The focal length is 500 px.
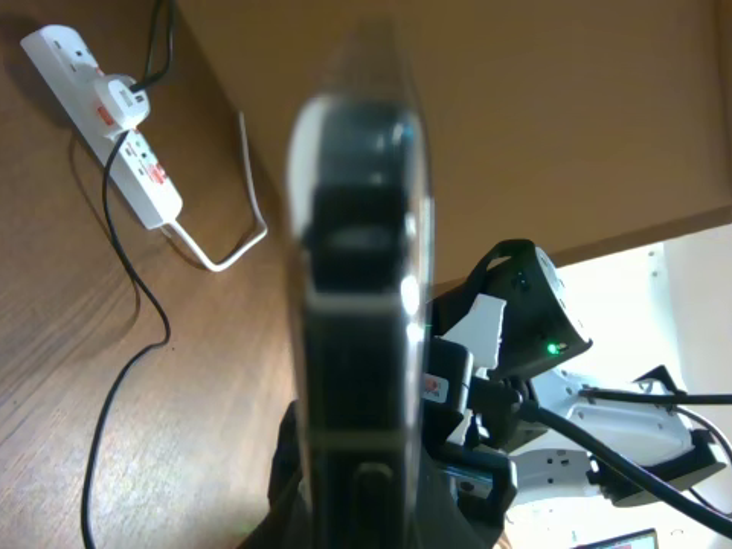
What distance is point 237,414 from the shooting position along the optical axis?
58.6 centimetres

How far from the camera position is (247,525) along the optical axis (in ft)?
1.756

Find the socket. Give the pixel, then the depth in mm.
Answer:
(133,141), 524 mm

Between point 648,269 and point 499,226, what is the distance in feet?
7.749

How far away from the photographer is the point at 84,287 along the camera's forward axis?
433mm

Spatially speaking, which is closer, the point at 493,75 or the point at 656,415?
the point at 656,415

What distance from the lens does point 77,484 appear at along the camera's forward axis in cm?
36.5

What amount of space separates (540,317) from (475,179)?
0.686m

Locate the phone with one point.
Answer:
(356, 261)

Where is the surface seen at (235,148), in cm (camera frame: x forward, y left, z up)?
(83.5, 21.8, 21.1)

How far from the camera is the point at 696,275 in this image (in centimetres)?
272.9

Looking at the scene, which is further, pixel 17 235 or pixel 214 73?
pixel 214 73

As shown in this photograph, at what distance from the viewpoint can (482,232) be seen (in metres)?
0.947

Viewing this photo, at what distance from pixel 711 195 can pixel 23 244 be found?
0.990 metres

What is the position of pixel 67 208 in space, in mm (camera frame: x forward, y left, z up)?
(444, 265, 59)

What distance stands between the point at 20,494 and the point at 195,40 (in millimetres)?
737

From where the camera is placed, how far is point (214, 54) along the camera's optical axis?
84.7 centimetres

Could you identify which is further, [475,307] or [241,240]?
[241,240]

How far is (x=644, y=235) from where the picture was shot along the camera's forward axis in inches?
35.25
